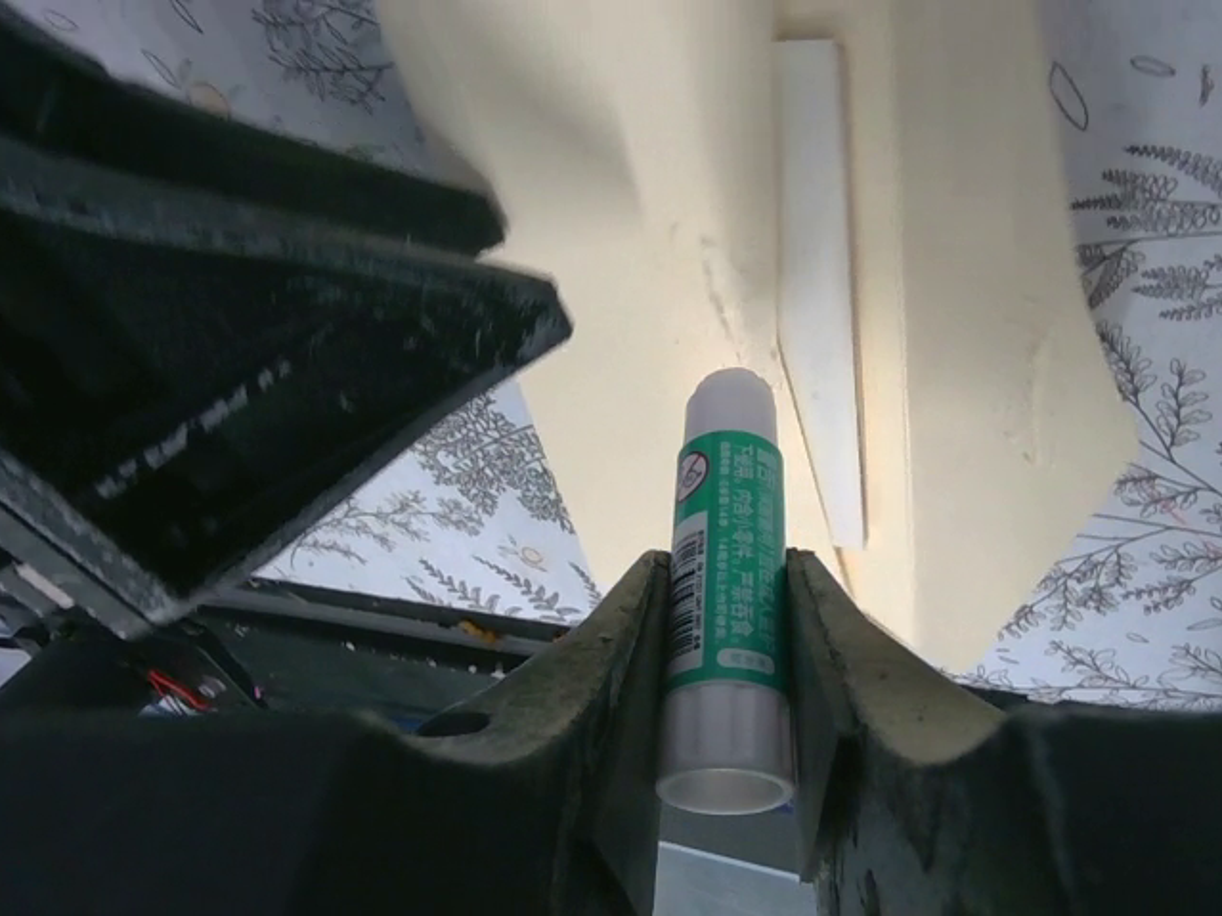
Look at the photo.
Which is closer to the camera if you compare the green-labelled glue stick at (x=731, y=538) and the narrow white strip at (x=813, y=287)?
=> the green-labelled glue stick
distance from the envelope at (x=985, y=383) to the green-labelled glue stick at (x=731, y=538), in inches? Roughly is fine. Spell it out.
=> three inches
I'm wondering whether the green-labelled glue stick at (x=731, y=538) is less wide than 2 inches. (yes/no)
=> yes
